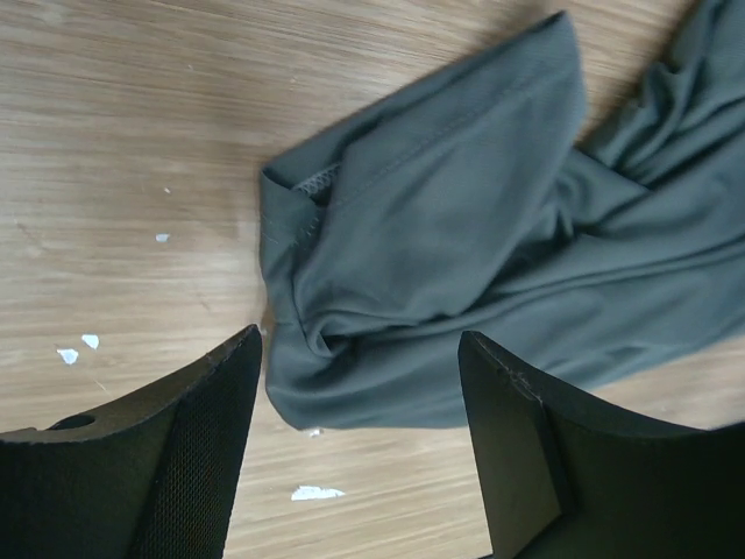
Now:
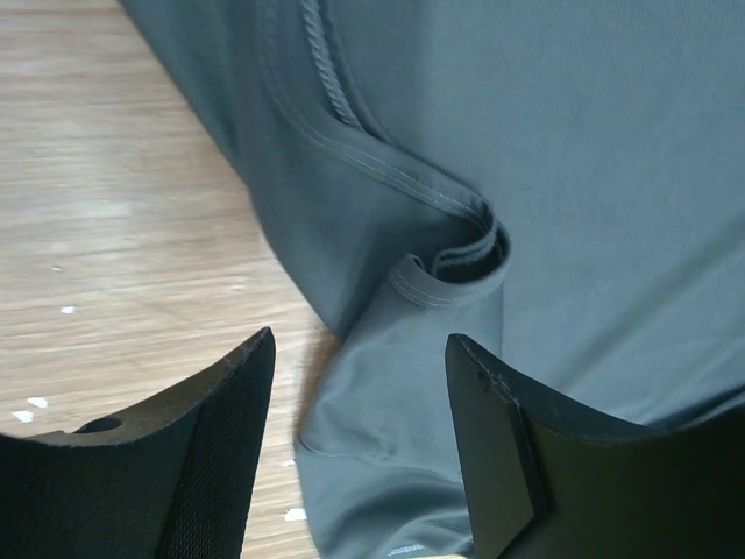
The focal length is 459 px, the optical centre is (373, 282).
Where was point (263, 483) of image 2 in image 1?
[282, 457]
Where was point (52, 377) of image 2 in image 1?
[117, 313]
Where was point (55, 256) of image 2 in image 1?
[171, 176]
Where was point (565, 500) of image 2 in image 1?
on the gripper
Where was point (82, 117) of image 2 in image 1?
[251, 39]
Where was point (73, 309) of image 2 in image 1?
[168, 237]
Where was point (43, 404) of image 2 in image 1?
[94, 344]
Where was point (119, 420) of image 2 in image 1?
on the gripper
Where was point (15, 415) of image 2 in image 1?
[59, 354]
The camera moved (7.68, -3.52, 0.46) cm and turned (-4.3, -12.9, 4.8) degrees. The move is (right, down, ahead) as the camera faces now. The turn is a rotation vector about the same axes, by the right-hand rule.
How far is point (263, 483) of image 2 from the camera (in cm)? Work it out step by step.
In image 1: (282, 457)
Lens distortion: small
With the camera's turn undone = (282, 457) rotated by (4.3, 12.9, -4.8) degrees = (400, 419)
Parallax in x = 400 − 263 = 137 px
Pixels from centre = 400 − 373 = 27 px
Depth = (focal length × move right − pixels from centre × move ahead) ÷ parallax = (459 × 7.68 − 27 × 0.46) ÷ 137 = (3525.12 − 12.42) ÷ 137 = 3512.7 ÷ 137 = 25.6 cm
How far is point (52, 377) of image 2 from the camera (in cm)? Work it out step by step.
In image 1: (117, 313)
Lens distortion: small
With the camera's turn undone = (117, 313) rotated by (4.3, 12.9, -4.8) degrees = (241, 292)
Parallax in x = 241 − 52 = 189 px
Pixels from centre = 241 − 373 = -132 px
Depth = (focal length × move right − pixels from centre × move ahead) ÷ parallax = (459 × 7.68 − (-132) × 0.46) ÷ 189 = (3525.12 − (-60.72)) ÷ 189 = 3585.84 ÷ 189 = 19.0 cm
